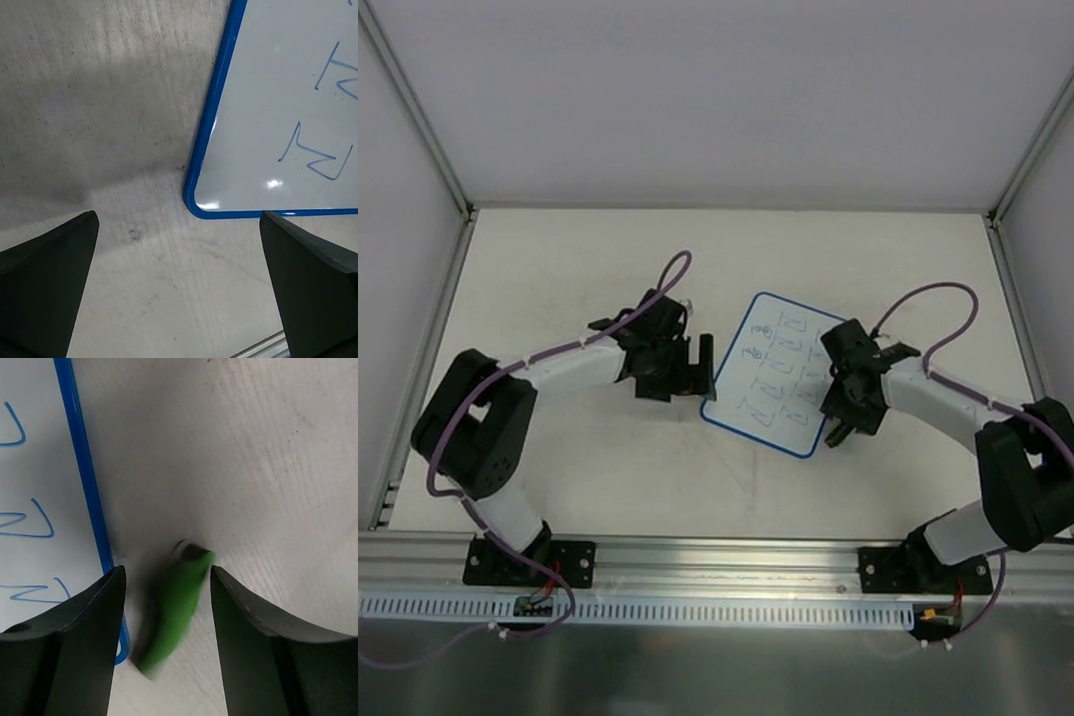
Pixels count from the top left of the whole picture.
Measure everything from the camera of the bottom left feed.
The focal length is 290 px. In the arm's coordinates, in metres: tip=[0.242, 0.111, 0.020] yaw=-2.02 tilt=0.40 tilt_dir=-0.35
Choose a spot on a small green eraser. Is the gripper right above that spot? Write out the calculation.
Small green eraser: pixel (176, 608)
Spot straight below the gripper: (166, 558)
Error right in the picture ≈ 0.007 m
Error up in the picture ≈ -0.032 m
Picture right, in the arm's axes = (cos(yaw), sin(yaw)) = (cos(-2.02), sin(-2.02)) = (-0.434, -0.901)
Picture up, in the arm's axes = (-sin(yaw), cos(yaw)) = (0.901, -0.434)
Move = error right × picture right + error up × picture up = 0.007 × (-0.434, -0.901) + (-0.032) × (0.901, -0.434) = (-0.032, 0.008) m
Target = tip + move = (0.242, 0.111) + (-0.032, 0.008) = (0.210, 0.119) m
Length of the move = √((-0.032)² + 0.008²) = 0.033 m
Lined up (within 0.02 m)? 0.033 ≥ 0.02, so no
